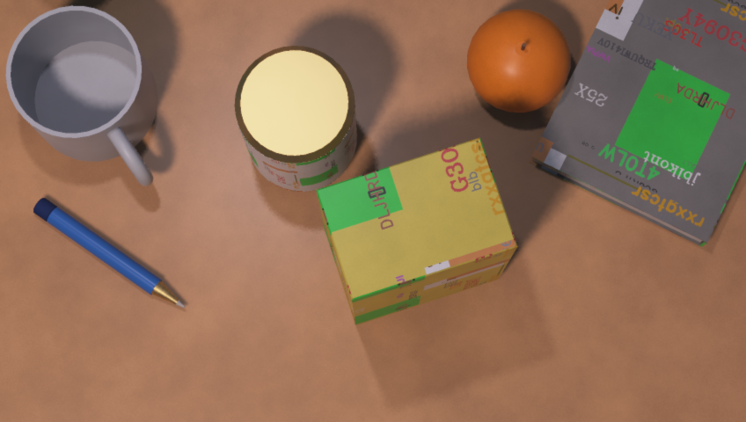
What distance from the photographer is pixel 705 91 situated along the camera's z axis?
110.9 centimetres

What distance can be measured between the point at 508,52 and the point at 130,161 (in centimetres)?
25.2

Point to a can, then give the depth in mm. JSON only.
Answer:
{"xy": [297, 118], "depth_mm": 1015}

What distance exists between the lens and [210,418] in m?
1.095

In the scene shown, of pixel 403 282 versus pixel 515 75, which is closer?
pixel 403 282

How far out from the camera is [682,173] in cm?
110.1

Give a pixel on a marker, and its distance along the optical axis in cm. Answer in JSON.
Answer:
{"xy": [104, 251], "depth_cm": 110.1}

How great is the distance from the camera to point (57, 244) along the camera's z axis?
1114 mm

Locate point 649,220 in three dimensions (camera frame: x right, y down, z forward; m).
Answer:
(0.186, 0.006, 1.114)

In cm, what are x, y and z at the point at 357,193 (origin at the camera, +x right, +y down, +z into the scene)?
(-0.9, -1.0, 95.7)

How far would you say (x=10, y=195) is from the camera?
3.673 feet

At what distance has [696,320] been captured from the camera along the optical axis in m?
1.105

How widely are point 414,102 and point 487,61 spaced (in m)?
0.074

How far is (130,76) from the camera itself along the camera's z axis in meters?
1.128

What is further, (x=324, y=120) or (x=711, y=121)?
(x=711, y=121)

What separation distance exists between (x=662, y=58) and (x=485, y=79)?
0.416 feet

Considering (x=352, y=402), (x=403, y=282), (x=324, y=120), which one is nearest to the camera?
(x=403, y=282)

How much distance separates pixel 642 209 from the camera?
1.097 meters

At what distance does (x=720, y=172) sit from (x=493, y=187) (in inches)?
8.48
